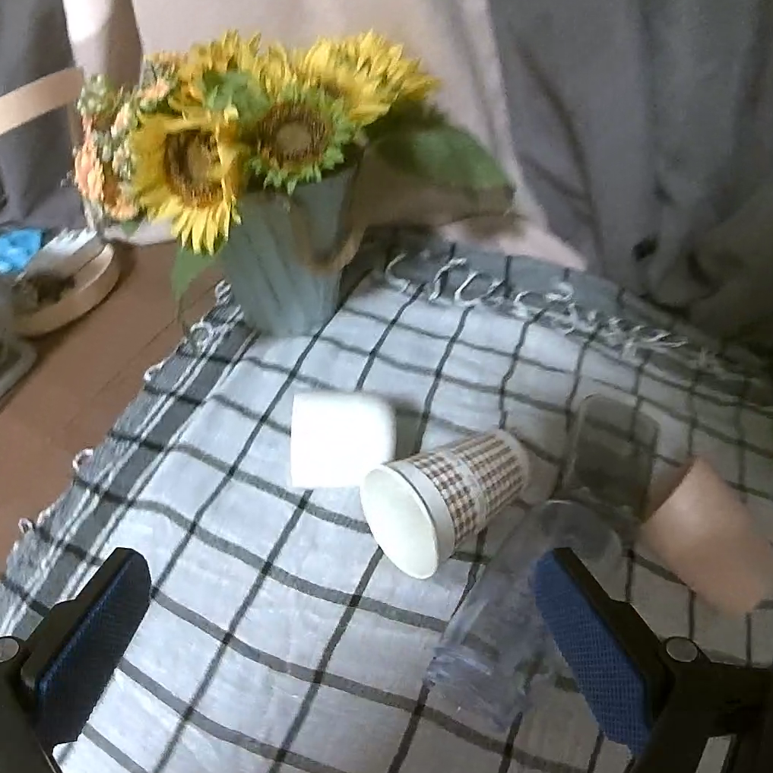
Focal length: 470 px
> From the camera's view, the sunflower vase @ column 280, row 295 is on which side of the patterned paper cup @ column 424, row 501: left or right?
left
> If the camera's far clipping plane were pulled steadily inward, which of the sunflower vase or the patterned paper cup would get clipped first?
the sunflower vase
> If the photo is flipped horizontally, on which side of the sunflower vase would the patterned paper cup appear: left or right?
left
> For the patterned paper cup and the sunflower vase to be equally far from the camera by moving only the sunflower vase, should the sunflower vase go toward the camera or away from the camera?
toward the camera
